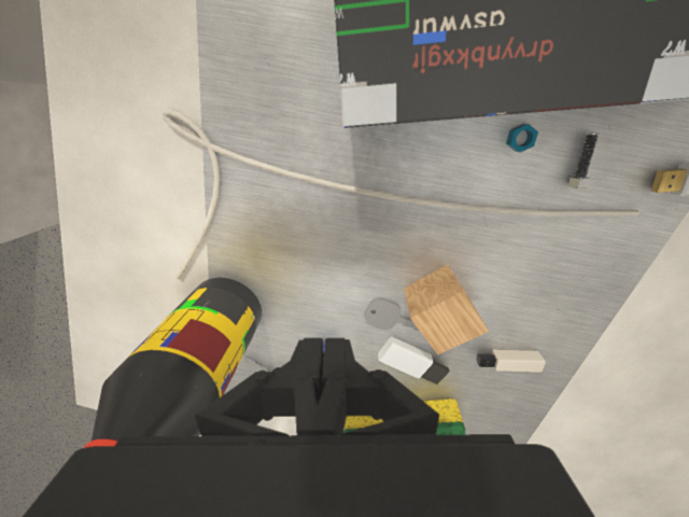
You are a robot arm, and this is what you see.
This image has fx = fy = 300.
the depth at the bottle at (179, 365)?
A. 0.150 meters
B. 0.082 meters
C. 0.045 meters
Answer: A
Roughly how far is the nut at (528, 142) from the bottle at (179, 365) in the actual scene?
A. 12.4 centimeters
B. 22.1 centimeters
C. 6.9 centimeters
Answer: B
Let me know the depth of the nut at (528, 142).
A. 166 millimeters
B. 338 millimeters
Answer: A
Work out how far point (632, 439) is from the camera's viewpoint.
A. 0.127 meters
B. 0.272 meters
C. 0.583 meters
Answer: B
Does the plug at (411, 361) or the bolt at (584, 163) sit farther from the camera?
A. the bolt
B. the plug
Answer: B
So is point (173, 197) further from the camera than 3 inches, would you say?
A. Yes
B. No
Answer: A
